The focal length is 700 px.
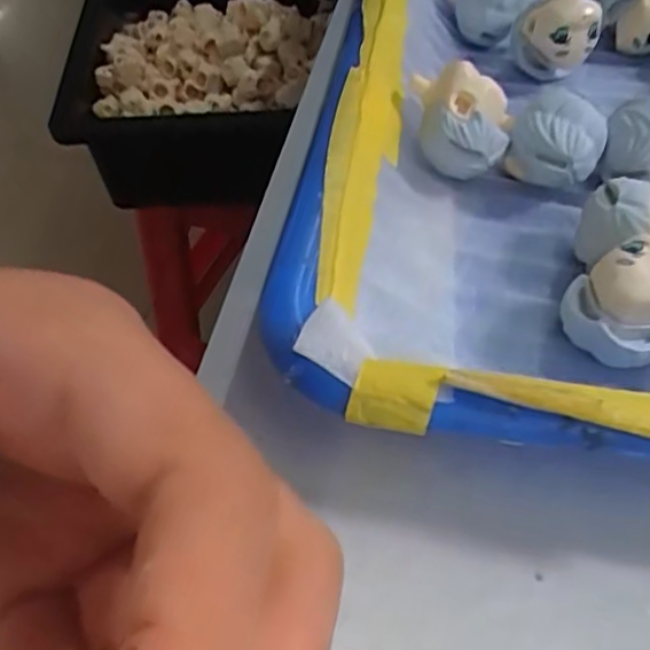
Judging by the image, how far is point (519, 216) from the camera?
0.193 metres

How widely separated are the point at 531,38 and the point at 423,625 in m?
0.172

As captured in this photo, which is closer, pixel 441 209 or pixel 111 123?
pixel 441 209

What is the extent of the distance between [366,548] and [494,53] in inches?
6.95

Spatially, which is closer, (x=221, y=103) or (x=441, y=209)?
(x=441, y=209)

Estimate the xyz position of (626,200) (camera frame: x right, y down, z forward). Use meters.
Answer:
(0.069, -0.028, 0.162)

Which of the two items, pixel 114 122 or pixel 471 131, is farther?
pixel 114 122

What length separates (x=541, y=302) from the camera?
0.572ft

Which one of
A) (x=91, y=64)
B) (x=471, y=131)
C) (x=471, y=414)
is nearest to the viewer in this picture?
(x=471, y=414)

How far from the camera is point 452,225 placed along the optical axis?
7.34 inches

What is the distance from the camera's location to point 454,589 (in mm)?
137

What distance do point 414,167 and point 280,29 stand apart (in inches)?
14.80

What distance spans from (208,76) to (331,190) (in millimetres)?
388

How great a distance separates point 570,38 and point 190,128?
12.82 inches

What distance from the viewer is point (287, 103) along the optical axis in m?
0.483

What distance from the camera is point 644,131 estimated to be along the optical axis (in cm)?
18.0

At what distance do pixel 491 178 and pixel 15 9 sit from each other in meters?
2.342

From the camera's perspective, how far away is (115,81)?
533 mm

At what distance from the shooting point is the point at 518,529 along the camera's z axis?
0.141 metres

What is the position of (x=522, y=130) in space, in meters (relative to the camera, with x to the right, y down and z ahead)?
(0.052, -0.051, 0.187)

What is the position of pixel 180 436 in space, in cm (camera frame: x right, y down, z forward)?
(-1.7, 1.3, 8.0)

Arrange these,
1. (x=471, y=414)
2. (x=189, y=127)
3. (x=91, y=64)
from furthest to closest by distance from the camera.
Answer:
(x=91, y=64) > (x=189, y=127) > (x=471, y=414)

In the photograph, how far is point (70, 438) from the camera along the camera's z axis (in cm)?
9.1
